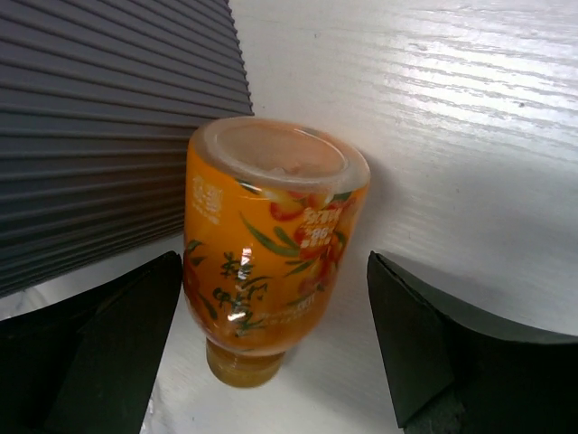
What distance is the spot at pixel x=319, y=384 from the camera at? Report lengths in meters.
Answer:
0.187 m
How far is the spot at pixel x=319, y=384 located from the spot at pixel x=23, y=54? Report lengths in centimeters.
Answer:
18.2 cm
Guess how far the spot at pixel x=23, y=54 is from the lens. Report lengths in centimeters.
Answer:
8.6 cm
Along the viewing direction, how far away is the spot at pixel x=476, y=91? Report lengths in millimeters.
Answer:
133 mm
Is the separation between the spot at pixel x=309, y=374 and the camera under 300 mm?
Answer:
yes
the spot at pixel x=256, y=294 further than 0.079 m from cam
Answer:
yes
